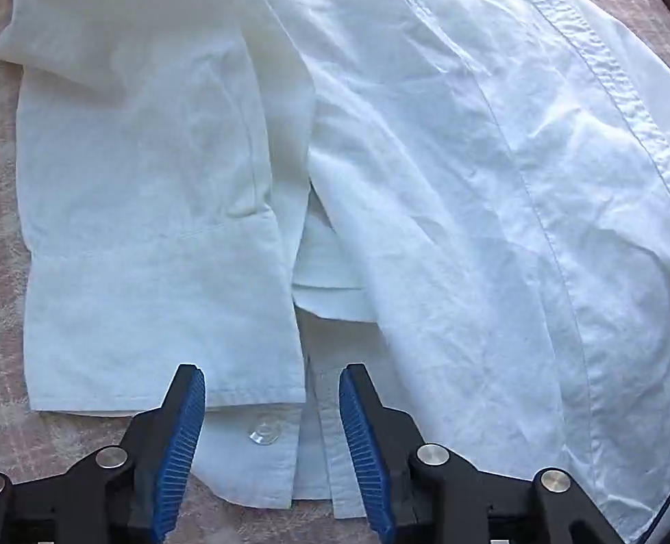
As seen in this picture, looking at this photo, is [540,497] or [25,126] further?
[25,126]

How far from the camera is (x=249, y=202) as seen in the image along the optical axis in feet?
0.45

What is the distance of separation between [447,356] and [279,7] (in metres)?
0.16

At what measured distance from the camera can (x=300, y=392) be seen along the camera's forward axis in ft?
0.42

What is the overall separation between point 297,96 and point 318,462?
0.13 meters

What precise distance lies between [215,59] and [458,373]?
0.474 ft

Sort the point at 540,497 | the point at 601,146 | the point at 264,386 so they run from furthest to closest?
the point at 601,146
the point at 264,386
the point at 540,497

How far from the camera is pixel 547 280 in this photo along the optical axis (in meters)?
0.15

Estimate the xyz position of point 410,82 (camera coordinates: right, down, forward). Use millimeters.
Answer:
(34, -81, 167)

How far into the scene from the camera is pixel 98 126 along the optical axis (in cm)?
14.2

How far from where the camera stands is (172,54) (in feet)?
0.47

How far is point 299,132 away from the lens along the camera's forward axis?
0.480 feet

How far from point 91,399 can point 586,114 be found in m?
0.26

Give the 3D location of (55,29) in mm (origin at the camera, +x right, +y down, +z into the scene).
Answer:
(-121, -111, 135)

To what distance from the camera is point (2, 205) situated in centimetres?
12.8

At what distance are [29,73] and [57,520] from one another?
18.9 cm

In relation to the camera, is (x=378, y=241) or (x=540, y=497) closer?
(x=540, y=497)

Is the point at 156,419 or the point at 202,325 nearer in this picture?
the point at 156,419

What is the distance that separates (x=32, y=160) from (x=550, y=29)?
0.28 m

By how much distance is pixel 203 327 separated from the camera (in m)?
0.13

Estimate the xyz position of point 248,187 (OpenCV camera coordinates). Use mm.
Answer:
(-29, -28, 138)

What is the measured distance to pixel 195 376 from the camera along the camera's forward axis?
0.331 ft

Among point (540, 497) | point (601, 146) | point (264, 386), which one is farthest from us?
point (601, 146)
